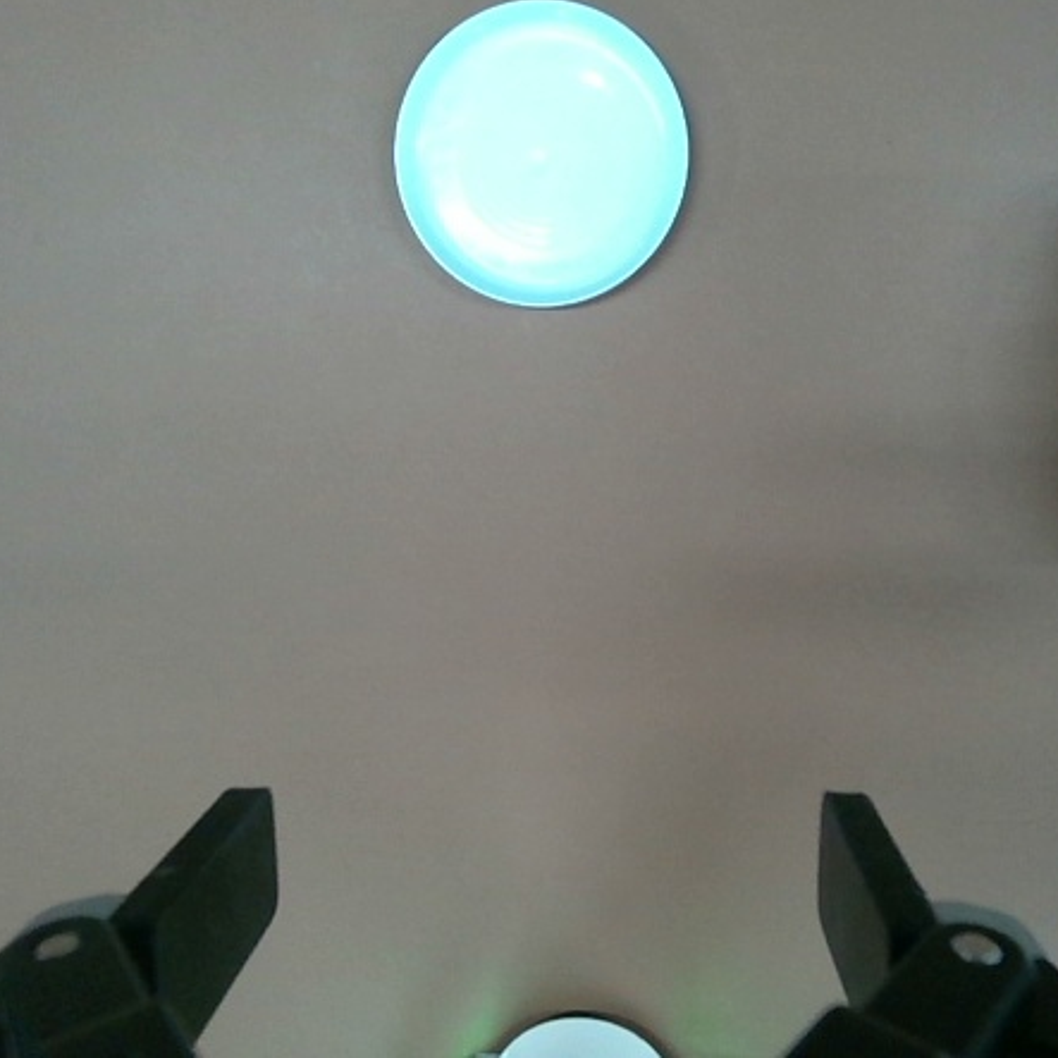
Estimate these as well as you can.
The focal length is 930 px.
Width of the blue plate at <540, 132> please. Give it in centimeters. Answer: 18.4 cm
